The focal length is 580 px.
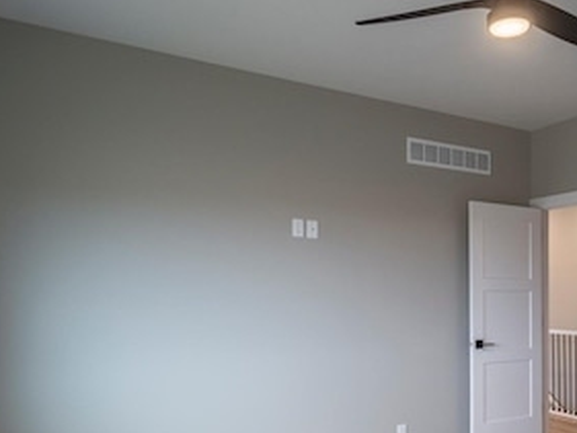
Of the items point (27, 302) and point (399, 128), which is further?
point (399, 128)

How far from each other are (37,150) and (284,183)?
142cm

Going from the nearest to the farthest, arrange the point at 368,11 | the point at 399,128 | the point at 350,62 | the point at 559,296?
the point at 368,11, the point at 350,62, the point at 399,128, the point at 559,296

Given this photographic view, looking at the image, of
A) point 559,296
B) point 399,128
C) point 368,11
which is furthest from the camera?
point 559,296

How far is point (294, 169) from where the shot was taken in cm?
423

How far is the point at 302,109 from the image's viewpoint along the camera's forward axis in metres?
4.32

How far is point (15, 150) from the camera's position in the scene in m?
3.67

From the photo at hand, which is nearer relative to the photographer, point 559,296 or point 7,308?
point 7,308

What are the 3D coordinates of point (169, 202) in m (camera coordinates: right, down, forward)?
(-0.69, -0.06, 3.89)

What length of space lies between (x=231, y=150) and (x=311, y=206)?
64 centimetres

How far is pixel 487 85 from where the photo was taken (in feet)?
13.4

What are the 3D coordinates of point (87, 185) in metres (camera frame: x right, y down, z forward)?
(-1.10, -0.14, 3.76)

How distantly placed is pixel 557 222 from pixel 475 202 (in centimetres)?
291

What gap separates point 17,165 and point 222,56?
133cm

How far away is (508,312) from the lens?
4.58 m

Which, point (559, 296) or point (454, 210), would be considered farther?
point (559, 296)

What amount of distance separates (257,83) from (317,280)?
1.38m

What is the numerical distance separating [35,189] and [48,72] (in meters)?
0.67

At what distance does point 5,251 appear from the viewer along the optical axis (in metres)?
3.57

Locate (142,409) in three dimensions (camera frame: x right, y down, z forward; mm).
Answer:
(-848, 1178, 3648)

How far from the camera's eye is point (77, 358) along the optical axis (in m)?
3.58

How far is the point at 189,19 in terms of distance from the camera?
353 centimetres

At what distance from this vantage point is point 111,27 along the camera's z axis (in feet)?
12.3
